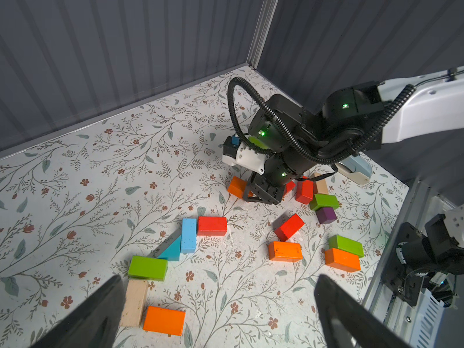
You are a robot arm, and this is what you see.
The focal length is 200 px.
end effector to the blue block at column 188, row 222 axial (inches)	9.5
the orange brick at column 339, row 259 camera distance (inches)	15.9
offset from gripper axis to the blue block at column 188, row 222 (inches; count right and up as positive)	[-2.3, -6.6]
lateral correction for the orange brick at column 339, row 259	right
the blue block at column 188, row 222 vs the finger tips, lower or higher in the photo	higher
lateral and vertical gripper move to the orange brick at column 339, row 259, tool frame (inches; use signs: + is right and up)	[9.9, -9.6]
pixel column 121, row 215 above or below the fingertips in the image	above
